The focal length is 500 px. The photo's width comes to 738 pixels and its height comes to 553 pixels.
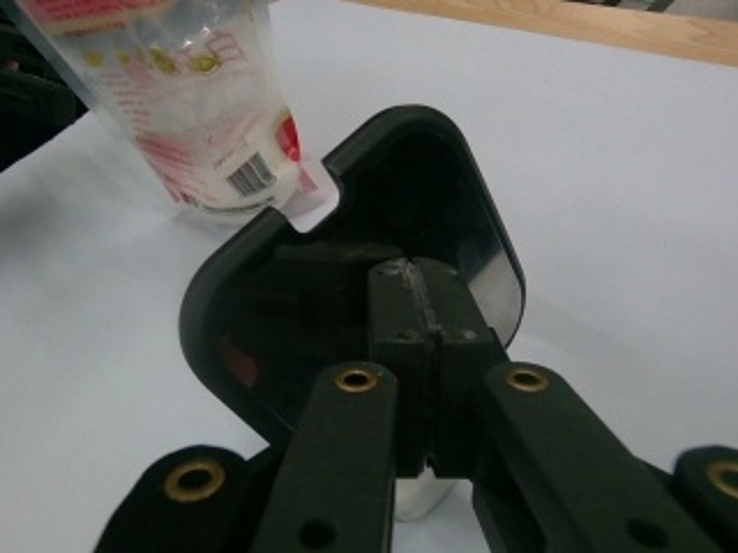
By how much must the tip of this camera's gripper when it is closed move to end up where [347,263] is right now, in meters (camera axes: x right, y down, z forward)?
(-0.014, -0.009, 0.008)

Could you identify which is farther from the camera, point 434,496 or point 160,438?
point 160,438

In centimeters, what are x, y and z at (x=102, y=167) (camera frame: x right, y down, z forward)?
(-23.1, -9.5, 43.3)

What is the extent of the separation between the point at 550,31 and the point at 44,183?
0.451 meters

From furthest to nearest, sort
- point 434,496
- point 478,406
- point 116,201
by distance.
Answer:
point 116,201, point 434,496, point 478,406

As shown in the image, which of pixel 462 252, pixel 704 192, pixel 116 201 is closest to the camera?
pixel 462 252

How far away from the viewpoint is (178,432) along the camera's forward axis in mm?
257

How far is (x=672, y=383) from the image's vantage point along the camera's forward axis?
0.665 ft

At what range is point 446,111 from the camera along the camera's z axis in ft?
1.138

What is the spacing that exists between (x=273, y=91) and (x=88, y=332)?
192 mm

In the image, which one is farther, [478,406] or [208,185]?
[208,185]

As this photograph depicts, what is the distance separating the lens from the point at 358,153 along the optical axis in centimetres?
13.6

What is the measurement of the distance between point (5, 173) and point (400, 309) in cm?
52.7

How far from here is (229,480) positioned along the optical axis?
5.6cm

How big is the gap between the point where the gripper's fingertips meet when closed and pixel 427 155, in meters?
0.058

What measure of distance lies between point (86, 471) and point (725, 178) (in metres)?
0.361

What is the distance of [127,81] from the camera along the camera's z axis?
25.0 cm

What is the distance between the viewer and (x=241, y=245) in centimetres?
11.9

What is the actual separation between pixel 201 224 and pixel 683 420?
299 millimetres

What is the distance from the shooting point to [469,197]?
6.55 inches

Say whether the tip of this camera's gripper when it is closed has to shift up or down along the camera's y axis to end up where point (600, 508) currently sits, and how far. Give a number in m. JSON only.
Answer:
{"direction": "down", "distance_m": 0.017}

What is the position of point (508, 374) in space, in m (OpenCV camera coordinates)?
(0.021, 0.014, 0.074)

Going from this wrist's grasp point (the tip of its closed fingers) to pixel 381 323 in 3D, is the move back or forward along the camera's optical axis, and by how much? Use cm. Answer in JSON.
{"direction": "back", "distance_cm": 2.5}

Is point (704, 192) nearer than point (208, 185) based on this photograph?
Yes

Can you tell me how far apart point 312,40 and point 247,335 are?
417 millimetres

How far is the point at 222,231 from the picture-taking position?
13.29 inches

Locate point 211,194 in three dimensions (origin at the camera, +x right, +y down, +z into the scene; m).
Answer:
(-0.093, -0.048, 0.295)
